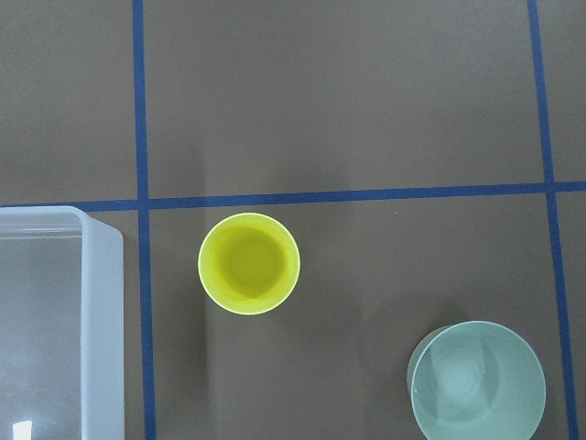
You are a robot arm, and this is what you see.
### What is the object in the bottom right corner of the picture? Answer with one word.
Cup

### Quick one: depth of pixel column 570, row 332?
421 mm.

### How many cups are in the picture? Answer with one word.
Two

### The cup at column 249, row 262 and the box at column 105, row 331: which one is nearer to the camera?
The box.

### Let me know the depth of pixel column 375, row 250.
412 mm.

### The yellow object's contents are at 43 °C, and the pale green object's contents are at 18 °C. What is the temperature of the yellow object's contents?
43 °C

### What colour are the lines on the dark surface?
Dark blue

